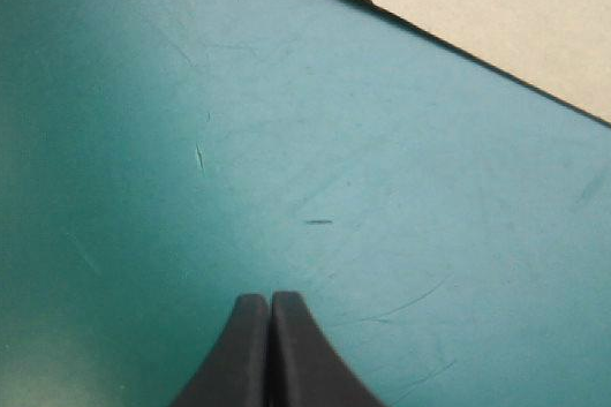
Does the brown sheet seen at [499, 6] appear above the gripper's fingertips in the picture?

Yes.

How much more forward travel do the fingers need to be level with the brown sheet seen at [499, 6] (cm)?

13cm.

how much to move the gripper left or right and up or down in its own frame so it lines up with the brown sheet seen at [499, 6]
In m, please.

Right by 0.09m, up by 0.06m.

